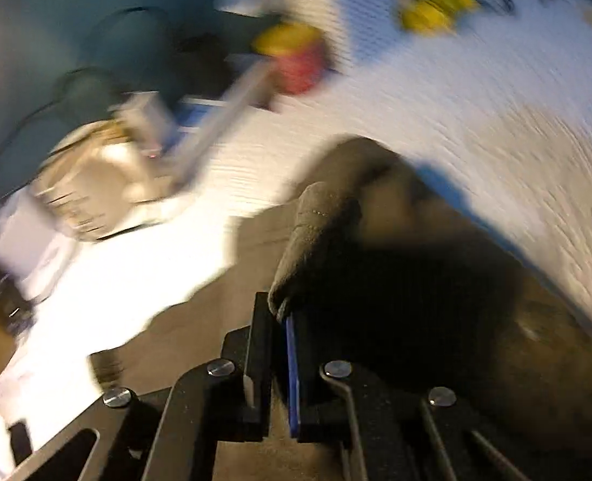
farther from camera (point (x=187, y=347) vs point (x=52, y=333)): point (x=52, y=333)
distance between point (x=90, y=51) and point (x=545, y=198): 40.9 centimeters
distance camera to point (x=47, y=81): 23.9 centimeters
viewer distance to point (x=478, y=380): 12.6 centimeters
point (x=545, y=198) depth from viewpoint: 18.0 centimeters
